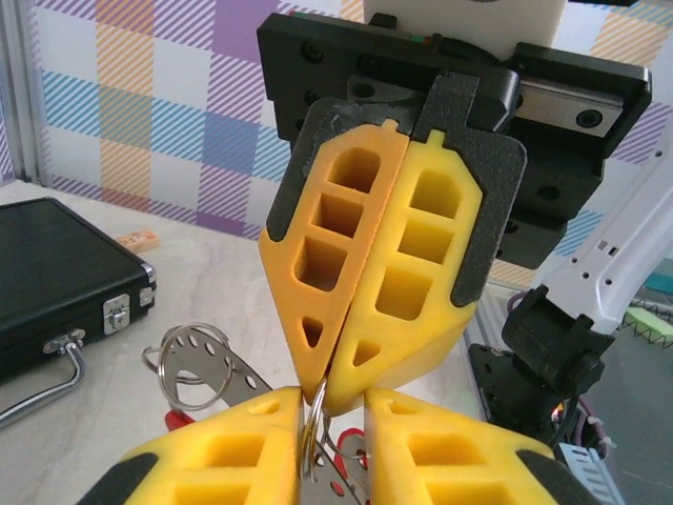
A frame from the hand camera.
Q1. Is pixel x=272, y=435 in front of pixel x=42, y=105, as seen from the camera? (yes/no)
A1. yes

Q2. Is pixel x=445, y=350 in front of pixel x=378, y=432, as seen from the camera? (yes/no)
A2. no

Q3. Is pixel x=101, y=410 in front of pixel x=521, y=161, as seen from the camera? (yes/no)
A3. no

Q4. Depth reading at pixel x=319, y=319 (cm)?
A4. 8.9 centimeters

